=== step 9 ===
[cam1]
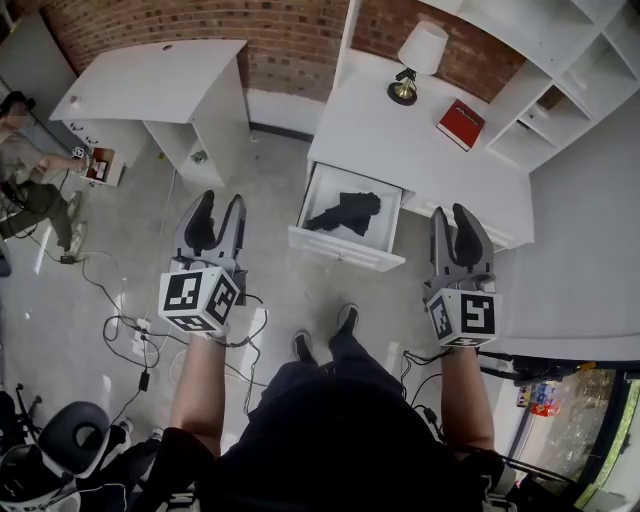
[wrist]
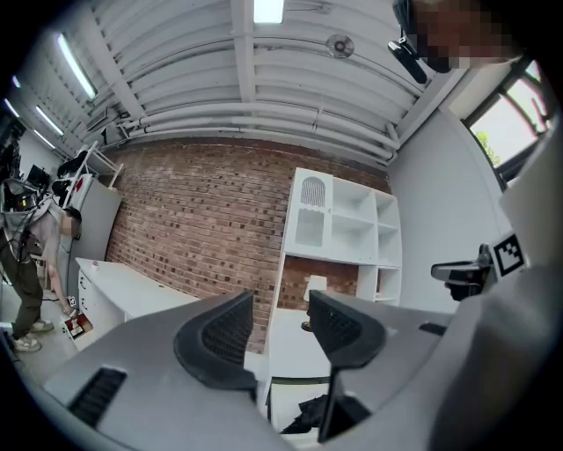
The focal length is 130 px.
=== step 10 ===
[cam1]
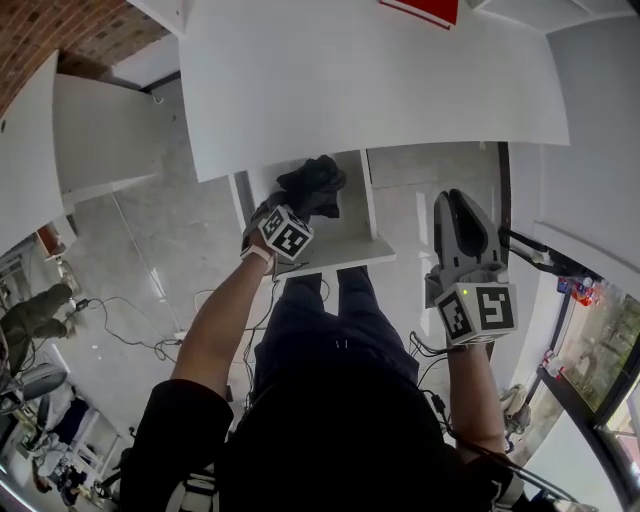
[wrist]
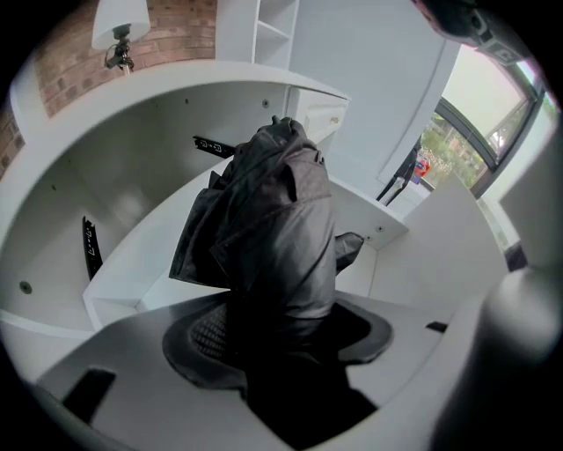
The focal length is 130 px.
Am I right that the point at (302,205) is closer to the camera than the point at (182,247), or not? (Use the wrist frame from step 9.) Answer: yes
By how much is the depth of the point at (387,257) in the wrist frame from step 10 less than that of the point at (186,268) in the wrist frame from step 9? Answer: 82.4cm
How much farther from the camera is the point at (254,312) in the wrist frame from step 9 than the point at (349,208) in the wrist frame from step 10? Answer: 75.7cm
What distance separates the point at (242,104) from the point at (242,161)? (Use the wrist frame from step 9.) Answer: roughly 61.0cm
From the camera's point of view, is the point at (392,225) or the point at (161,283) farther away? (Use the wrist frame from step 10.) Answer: the point at (392,225)
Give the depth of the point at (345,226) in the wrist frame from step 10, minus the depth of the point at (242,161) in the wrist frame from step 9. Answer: -113.1cm
